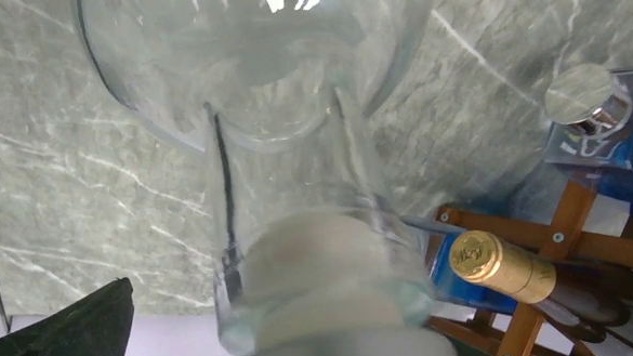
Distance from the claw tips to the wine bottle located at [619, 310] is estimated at 11.3 inches.
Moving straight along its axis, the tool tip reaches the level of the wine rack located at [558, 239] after 5.7 inches.
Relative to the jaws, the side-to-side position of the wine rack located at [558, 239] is 9.4 inches to the right.
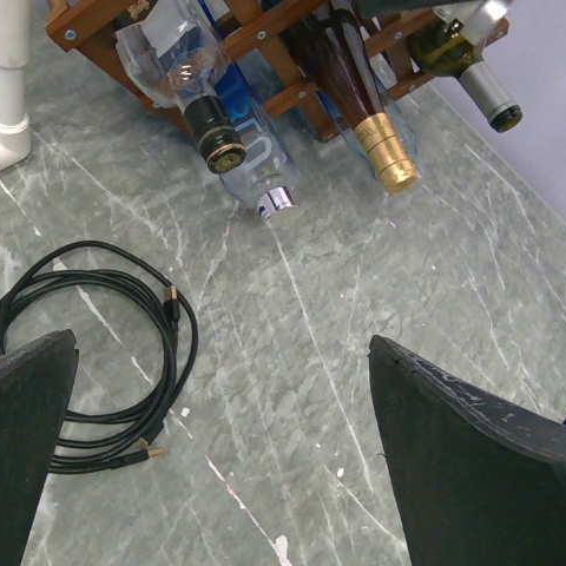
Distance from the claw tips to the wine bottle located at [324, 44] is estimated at 14.8 inches.
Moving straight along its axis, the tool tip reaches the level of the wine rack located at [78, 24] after 10.6 inches.
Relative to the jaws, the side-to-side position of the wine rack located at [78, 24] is 4.2 inches to the left.
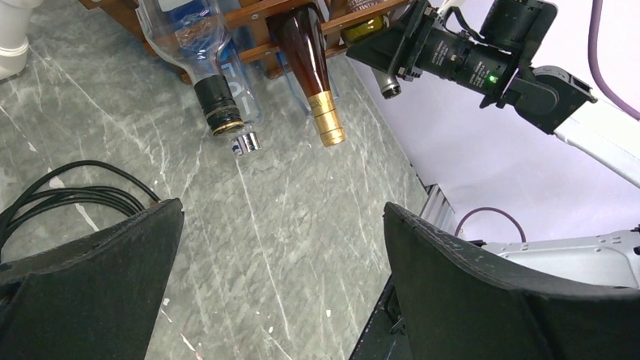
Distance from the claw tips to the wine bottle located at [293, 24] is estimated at 12.4 inches.
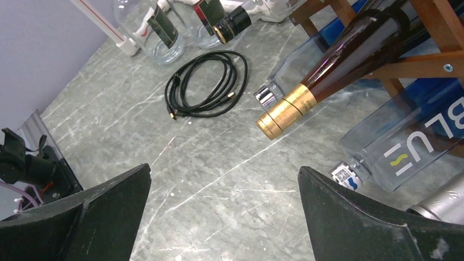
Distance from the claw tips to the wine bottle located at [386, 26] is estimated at 8.4 inches.
